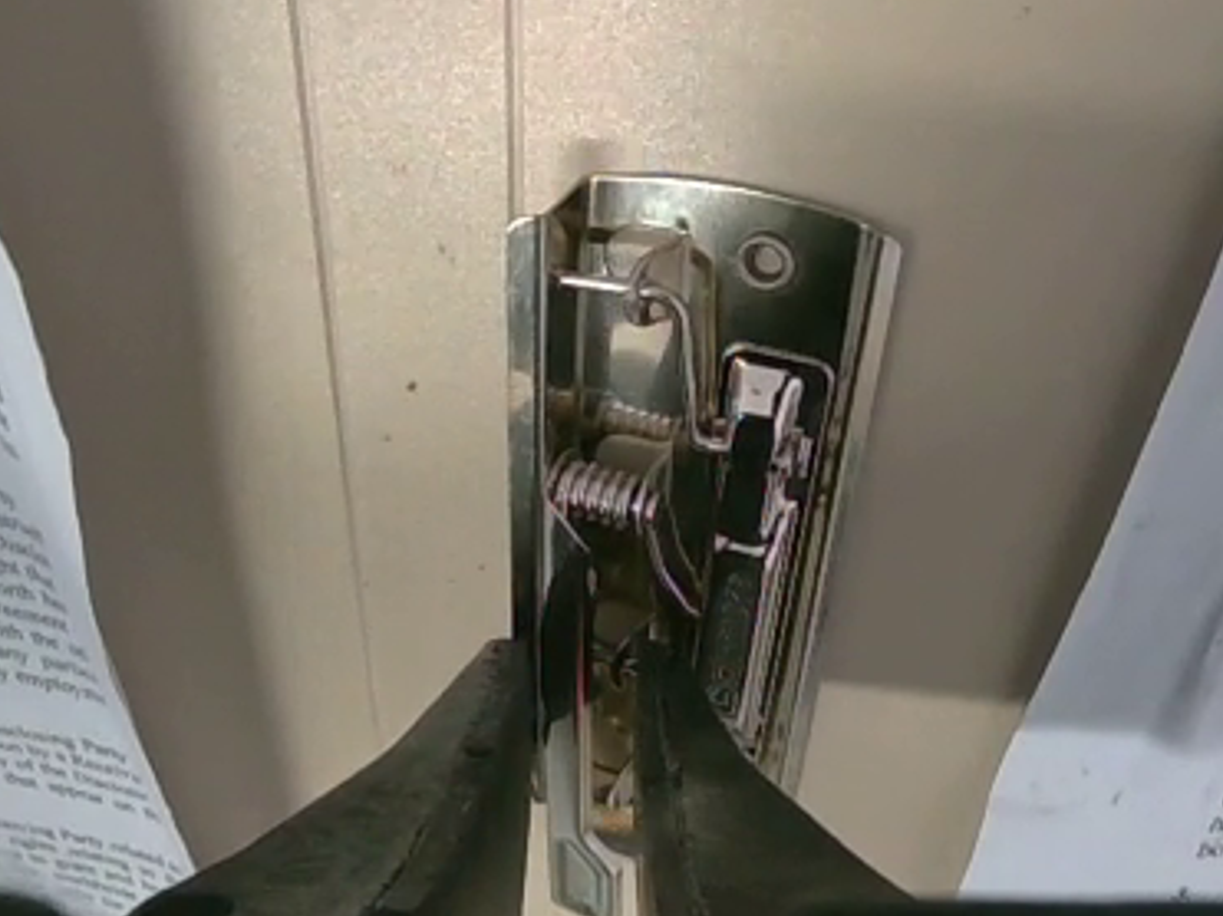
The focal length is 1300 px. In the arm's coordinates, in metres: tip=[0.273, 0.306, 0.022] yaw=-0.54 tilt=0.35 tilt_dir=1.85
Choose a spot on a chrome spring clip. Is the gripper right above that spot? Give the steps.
Chrome spring clip: pixel (703, 436)
Where the gripper would land: (583, 674)
Offset right in the image ≈ 0.012 m
Offset up in the image ≈ 0.032 m
Image right, in the arm's axes = (cos(yaw), sin(yaw)) = (cos(-0.54), sin(-0.54)) = (0.858, -0.514)
Image up, in the arm's axes = (-sin(yaw), cos(yaw)) = (0.514, 0.858)
Move = offset right × image right + offset up × image up = 0.012 × (0.858, -0.514) + 0.032 × (0.514, 0.858) = (0.027, 0.021) m
Goal = tip + move = (0.273, 0.306) + (0.027, 0.021) = (0.300, 0.327) m
Distance to move = √(0.027² + 0.021²) = 0.034 m
Lined up (within 0.02 m)? 0.034 ≥ 0.02, so no
